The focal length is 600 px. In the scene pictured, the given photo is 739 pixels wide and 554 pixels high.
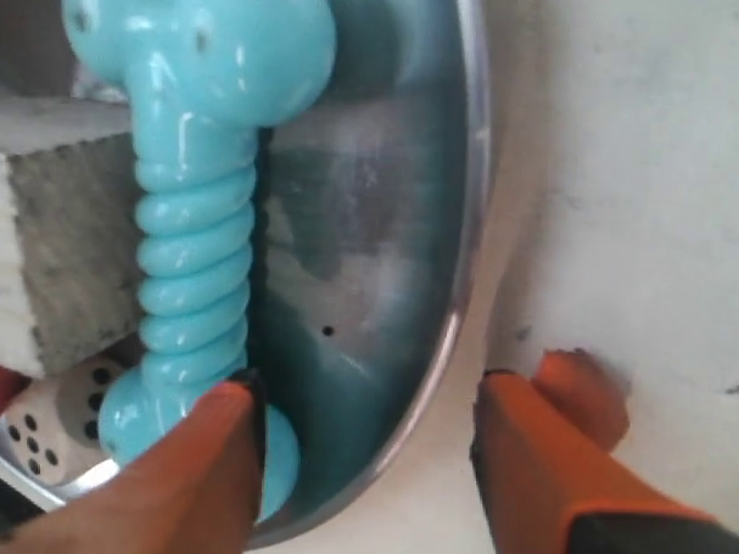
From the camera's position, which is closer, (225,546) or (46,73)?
(225,546)

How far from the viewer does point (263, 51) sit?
0.335ft

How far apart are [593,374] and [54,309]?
0.111 m

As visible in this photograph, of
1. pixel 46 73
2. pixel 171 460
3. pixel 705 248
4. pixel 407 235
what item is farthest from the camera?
pixel 46 73

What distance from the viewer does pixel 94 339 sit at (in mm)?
140

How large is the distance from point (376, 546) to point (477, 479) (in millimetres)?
66

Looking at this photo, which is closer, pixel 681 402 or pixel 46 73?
pixel 681 402

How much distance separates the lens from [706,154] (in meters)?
0.099

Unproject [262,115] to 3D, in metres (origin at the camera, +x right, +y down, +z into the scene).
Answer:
(-0.020, -0.030, 0.110)

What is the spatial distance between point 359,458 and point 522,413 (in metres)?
0.057

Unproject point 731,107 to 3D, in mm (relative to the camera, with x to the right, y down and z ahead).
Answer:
(58, -27, 96)

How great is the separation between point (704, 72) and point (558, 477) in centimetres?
6.8

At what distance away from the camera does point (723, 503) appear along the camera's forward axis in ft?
0.389

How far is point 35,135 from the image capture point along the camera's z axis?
0.409 feet

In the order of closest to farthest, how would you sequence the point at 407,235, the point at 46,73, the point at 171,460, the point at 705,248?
1. the point at 171,460
2. the point at 705,248
3. the point at 407,235
4. the point at 46,73

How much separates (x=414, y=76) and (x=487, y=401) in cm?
6.2

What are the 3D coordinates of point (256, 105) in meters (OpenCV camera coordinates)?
(-0.020, -0.031, 0.108)

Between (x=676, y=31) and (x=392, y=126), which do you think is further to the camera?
(x=392, y=126)

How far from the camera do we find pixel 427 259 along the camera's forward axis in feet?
0.401

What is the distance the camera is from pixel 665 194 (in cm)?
10.5

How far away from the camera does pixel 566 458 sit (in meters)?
0.085

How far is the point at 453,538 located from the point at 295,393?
0.054 meters

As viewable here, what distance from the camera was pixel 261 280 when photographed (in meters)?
0.153
